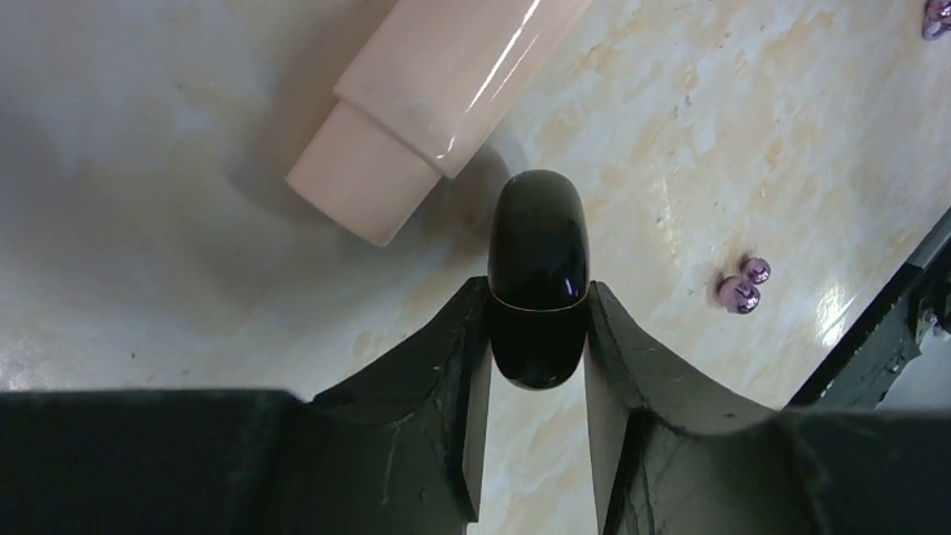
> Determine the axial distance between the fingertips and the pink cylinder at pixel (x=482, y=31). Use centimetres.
About 1.9 cm.
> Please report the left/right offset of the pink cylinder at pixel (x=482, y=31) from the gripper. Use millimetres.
Left by 10 mm.
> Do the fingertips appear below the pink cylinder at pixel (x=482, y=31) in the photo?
Yes.
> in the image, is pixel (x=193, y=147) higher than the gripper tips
Yes.
